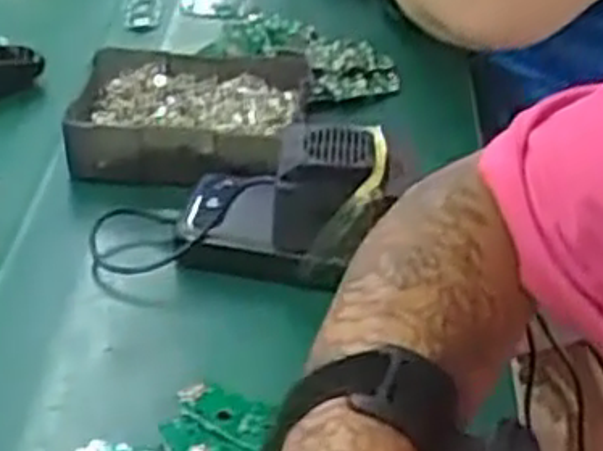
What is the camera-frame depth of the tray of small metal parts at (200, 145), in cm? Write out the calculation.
Edges: (75, 98), (301, 110)
Real size across the view ≈ 15.9 cm
Apparent size = √((301 - 75)² + (110 - 98)²) = 226 px
Focal length ≈ 1020 px
Depth = focal length · real size / apparent size = 1020 · 15.9 / 226 = 71.8 cm
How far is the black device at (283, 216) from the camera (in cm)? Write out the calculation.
Edges: (188, 198), (387, 198)
Real size across the view ≈ 11.6 cm
Apparent size = 387 - 188 = 199 px
Depth = focal length · real size / apparent size = 1020 · 11.6 / 199 = 59.5 cm
